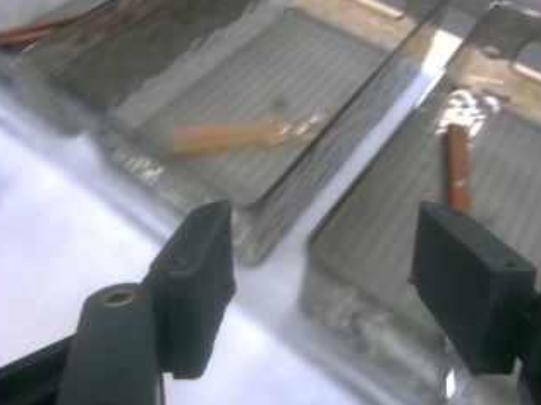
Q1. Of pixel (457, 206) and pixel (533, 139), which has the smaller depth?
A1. Pixel (457, 206)

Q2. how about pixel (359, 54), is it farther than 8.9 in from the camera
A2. Yes

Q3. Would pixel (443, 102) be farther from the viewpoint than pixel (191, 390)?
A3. Yes

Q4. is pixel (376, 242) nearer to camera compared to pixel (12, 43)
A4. Yes

